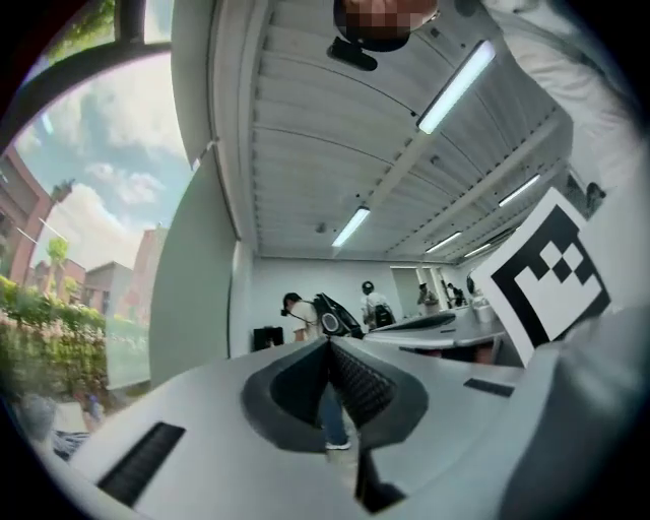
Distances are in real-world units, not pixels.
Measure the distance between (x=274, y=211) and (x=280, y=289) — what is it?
1.830m

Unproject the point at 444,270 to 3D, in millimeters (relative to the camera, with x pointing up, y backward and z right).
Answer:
(-297, -4363, 3976)

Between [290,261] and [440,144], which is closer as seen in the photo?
[440,144]

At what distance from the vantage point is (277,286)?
3.461 meters

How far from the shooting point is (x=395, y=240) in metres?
3.550

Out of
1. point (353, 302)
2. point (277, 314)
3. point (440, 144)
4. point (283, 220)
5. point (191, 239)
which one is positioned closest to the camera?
point (191, 239)

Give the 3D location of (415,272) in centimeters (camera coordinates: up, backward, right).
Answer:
(-36.2, -463.6, 300.1)

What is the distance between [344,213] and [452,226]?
2.805m

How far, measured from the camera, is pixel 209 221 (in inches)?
52.17

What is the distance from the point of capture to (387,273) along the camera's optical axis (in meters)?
4.464

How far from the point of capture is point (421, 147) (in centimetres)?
136.7

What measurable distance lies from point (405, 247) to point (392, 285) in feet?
3.965

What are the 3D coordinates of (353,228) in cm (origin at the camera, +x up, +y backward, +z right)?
(53.5, -236.8, 45.5)

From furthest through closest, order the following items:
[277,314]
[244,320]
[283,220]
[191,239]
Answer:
[277,314]
[283,220]
[244,320]
[191,239]

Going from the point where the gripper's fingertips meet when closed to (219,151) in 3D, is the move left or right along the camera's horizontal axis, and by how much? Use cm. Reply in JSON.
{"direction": "left", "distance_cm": 101.8}

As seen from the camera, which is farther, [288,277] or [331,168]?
[288,277]

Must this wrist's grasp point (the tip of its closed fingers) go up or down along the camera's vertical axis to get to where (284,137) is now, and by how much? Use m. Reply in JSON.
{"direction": "up", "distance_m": 1.403}

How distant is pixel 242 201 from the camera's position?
1845 mm

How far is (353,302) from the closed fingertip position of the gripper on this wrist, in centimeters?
386.9

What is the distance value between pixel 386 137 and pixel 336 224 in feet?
5.571

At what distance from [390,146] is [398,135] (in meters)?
0.167

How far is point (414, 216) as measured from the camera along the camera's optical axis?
9.082 feet

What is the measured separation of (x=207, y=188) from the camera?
113.8cm

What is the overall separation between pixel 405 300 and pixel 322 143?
4.279 metres

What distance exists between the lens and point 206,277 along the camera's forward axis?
1.343 meters

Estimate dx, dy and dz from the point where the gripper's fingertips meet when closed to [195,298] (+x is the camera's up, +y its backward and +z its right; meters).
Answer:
(-0.264, -0.974, -1.137)

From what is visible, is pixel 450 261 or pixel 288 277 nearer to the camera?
pixel 288 277
